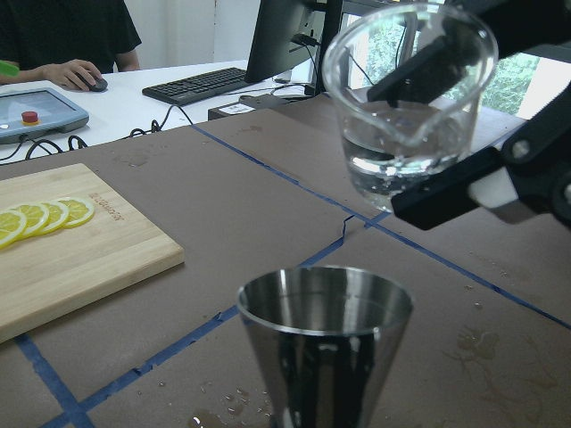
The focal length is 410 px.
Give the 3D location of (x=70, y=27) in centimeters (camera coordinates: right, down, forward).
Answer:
(-72.0, -63.1, 137.7)

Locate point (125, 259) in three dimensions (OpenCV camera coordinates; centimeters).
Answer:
(-15.8, 4.2, 40.7)

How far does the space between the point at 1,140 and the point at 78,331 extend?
640mm

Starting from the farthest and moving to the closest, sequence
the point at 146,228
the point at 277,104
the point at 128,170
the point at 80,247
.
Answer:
the point at 277,104, the point at 128,170, the point at 146,228, the point at 80,247

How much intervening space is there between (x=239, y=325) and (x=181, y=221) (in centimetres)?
17.7

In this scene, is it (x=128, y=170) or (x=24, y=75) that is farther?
(x=24, y=75)

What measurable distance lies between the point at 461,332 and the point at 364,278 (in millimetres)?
316

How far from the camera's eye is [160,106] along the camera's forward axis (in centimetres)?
112.2

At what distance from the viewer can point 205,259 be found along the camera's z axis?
449 millimetres

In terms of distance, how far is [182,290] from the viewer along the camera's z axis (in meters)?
0.404

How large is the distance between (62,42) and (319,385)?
1.609 m

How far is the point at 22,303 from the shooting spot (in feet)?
1.128

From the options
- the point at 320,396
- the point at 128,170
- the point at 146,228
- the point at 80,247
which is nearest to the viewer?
the point at 320,396

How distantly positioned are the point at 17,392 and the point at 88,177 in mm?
297

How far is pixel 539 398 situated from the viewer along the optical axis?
0.348 meters

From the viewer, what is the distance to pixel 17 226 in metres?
0.409

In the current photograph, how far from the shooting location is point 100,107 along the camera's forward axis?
3.476 ft

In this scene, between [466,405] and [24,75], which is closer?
[466,405]

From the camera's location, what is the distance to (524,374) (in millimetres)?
368

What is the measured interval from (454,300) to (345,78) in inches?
14.77

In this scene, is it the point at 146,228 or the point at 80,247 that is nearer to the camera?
the point at 80,247

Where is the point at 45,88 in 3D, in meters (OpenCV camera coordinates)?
(-0.599, -0.319, 1.032)

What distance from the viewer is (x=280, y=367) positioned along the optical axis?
10.3 centimetres
